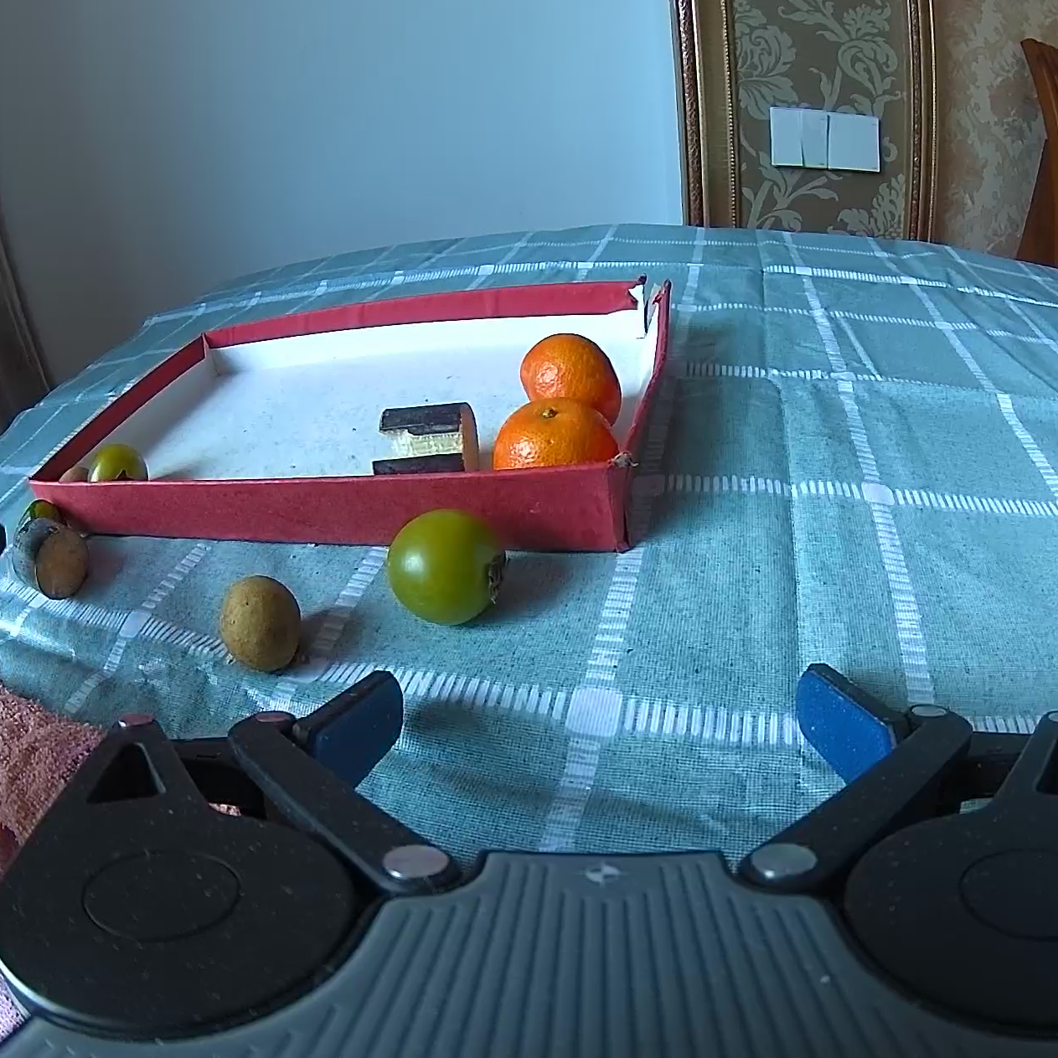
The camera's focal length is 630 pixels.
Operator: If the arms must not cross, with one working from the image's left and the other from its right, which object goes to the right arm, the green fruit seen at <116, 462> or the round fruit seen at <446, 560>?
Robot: The round fruit
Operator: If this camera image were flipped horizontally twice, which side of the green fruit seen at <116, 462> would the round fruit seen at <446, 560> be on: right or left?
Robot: Right
